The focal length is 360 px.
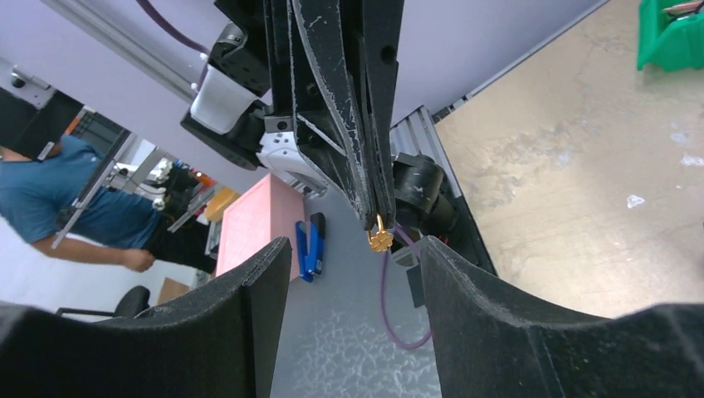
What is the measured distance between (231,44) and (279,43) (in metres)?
0.13

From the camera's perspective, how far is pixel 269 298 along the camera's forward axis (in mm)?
110

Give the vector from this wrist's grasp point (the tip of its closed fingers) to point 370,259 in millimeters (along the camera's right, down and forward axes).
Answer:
(23, 82, 497)

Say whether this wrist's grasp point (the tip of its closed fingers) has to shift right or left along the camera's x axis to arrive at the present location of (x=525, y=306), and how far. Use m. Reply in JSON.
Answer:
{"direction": "right", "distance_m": 0.037}

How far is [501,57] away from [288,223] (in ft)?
1.77

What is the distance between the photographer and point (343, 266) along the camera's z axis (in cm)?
68.6

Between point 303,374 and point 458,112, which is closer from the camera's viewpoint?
point 303,374

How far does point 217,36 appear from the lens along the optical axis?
0.61 meters

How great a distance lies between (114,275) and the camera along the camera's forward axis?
250.1cm

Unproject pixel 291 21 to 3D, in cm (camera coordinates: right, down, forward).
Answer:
(-3.2, -8.9, 17.3)

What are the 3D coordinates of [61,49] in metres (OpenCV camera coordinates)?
(-0.522, -0.273, 0.625)

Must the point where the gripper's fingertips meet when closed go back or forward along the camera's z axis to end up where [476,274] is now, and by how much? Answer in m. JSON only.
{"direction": "back", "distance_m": 0.051}

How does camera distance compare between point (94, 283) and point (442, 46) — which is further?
point (94, 283)

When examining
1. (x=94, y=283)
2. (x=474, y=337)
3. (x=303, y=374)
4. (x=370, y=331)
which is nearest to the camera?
(x=474, y=337)

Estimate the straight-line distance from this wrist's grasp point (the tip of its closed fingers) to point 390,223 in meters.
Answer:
0.02

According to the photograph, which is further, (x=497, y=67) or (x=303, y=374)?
(x=497, y=67)

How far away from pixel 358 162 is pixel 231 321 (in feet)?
0.32

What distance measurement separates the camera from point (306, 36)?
6.32 inches

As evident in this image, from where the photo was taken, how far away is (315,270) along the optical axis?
710 millimetres

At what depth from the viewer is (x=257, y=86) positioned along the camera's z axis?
32.5 centimetres

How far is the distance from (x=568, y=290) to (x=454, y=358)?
0.39 meters

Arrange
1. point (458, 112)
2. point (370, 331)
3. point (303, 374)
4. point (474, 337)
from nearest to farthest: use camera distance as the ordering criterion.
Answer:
1. point (474, 337)
2. point (370, 331)
3. point (303, 374)
4. point (458, 112)

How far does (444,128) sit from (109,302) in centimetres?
266.2

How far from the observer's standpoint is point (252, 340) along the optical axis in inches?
3.70

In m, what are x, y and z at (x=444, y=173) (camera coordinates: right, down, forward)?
(0.151, -0.055, 0.635)

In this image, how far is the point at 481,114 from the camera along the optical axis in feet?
2.13

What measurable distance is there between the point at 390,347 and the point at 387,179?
0.43 meters
